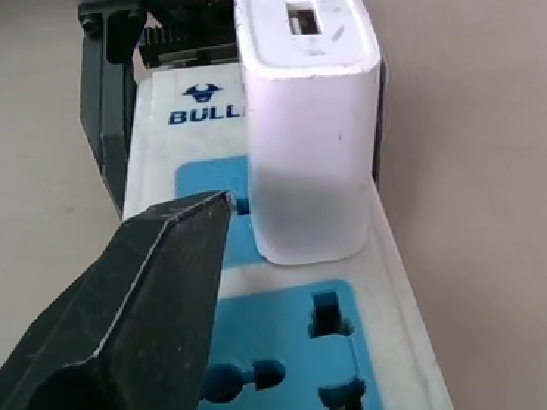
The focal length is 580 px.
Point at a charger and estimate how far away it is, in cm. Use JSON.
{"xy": [311, 117], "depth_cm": 10.8}
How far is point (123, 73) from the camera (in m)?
0.176
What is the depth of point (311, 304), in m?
0.119
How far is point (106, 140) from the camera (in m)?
0.163
